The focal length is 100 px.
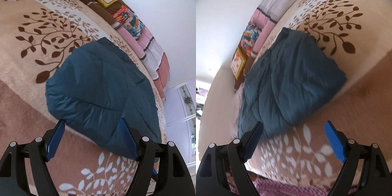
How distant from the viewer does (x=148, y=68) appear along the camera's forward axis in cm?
93.0

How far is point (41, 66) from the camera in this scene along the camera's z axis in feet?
0.523

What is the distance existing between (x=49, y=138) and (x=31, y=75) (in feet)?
0.419

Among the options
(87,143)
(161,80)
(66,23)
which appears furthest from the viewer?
(161,80)

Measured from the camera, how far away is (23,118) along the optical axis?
115 mm

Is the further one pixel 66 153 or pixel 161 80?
pixel 161 80

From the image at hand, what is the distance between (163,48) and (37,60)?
1708mm

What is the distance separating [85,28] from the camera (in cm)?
33.4

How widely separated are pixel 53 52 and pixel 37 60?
4.7cm

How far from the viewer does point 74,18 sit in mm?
304

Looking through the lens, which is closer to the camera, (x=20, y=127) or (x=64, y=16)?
(x=20, y=127)

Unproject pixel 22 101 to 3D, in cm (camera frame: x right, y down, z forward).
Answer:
(-12.0, 0.6, 11.9)

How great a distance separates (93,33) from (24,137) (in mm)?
439

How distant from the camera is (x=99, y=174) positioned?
6.96 inches

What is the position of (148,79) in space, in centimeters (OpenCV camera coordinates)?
(49.5, -18.0, 83.4)

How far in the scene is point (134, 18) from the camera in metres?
0.715

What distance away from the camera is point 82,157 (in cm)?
16.6

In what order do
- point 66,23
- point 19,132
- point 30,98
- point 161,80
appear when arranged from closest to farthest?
point 19,132 → point 30,98 → point 66,23 → point 161,80

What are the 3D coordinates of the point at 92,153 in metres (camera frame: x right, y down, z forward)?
(-0.011, 0.121, 0.185)

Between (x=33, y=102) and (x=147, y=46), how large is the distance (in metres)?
1.218

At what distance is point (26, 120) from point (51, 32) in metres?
0.235

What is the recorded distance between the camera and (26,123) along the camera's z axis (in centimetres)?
11.7

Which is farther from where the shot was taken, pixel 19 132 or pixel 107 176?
pixel 107 176
